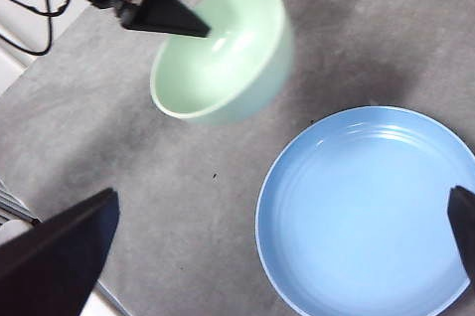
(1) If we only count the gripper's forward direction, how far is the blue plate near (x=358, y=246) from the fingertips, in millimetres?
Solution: 202
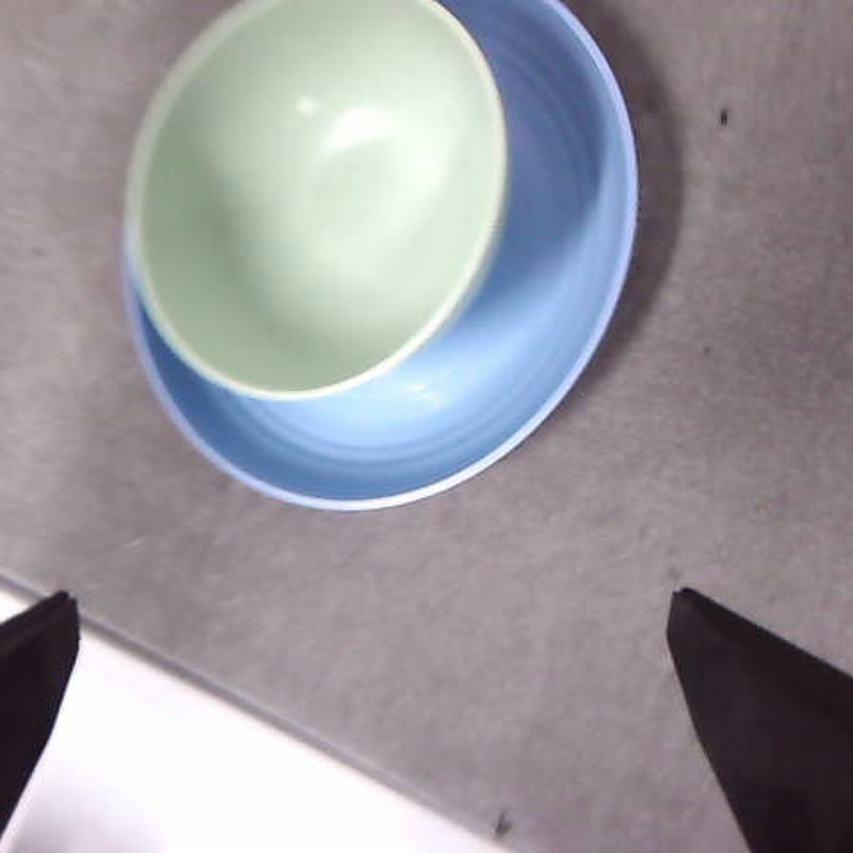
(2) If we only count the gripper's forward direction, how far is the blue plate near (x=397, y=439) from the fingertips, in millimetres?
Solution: 167
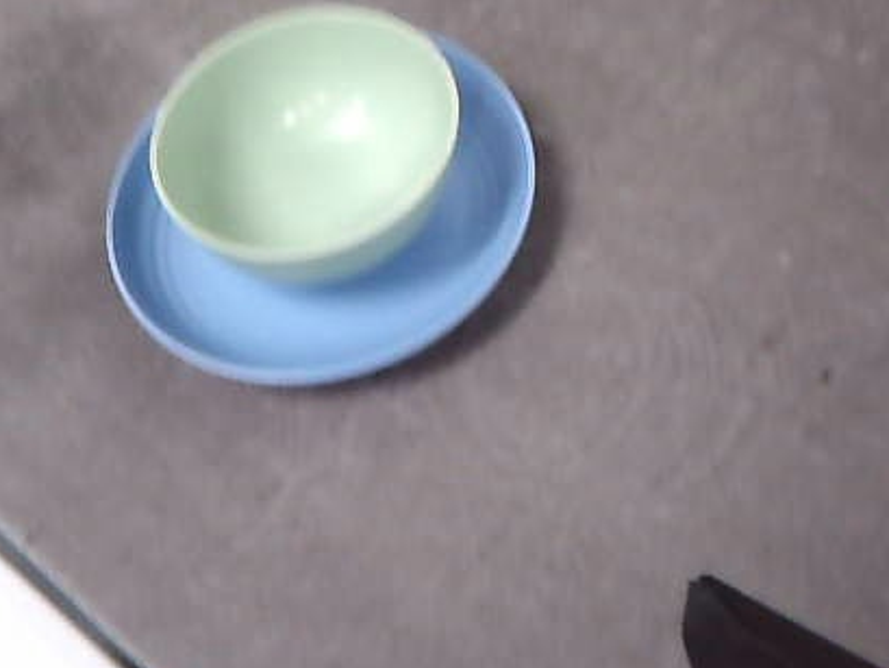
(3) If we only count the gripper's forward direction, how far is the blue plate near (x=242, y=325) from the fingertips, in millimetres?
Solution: 315
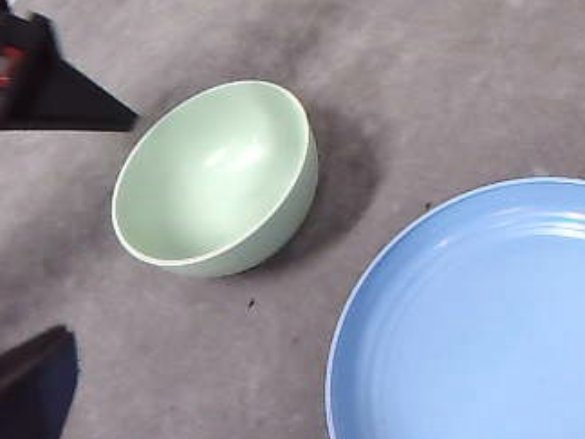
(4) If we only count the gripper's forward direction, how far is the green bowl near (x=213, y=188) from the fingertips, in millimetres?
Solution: 405
